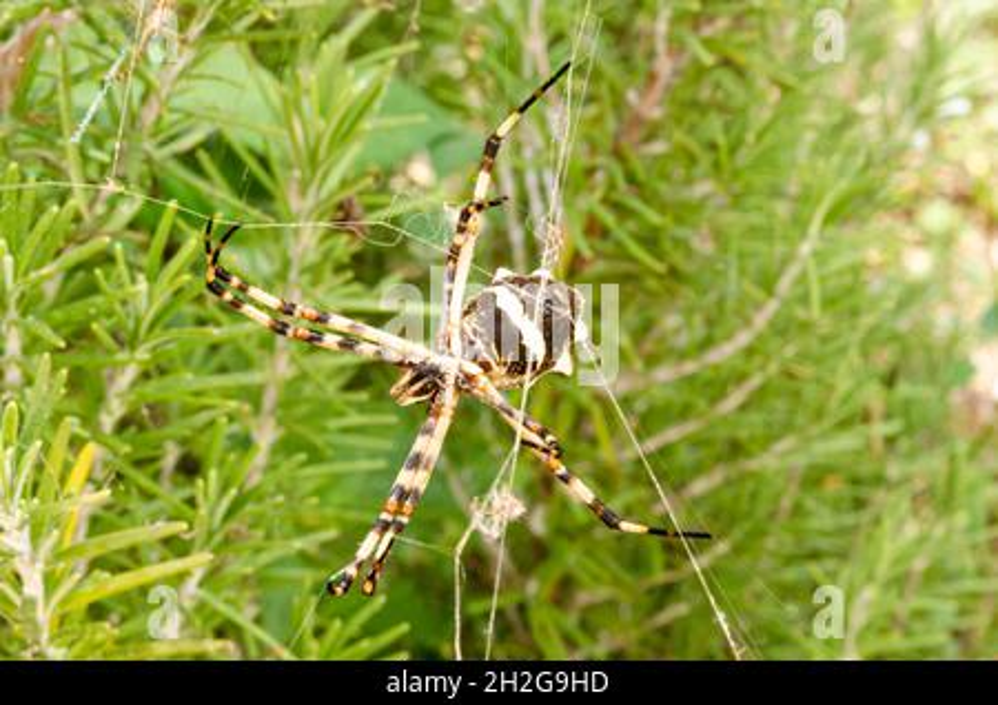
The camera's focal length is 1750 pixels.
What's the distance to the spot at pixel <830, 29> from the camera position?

Depth: 10.1 inches.

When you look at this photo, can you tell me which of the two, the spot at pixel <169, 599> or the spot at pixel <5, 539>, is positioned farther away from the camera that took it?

I think the spot at pixel <169, 599>.

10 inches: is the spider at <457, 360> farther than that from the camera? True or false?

False

